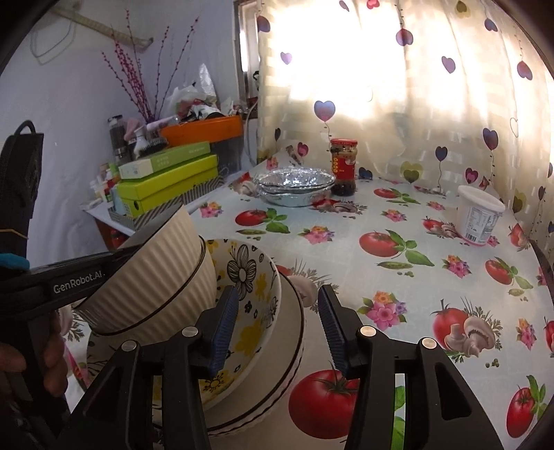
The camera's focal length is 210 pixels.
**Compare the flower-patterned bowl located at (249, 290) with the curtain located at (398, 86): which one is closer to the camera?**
The flower-patterned bowl.

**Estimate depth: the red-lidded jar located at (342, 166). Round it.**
Approx. 46 centimetres.

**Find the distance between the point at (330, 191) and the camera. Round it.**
Approx. 52 centimetres.

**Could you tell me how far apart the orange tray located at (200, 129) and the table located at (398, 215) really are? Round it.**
Approx. 60 centimetres.

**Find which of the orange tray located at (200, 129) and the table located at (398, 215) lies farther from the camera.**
The orange tray.

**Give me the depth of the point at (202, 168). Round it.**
Approx. 56 centimetres.

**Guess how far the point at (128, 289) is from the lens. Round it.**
Approx. 9 centimetres.

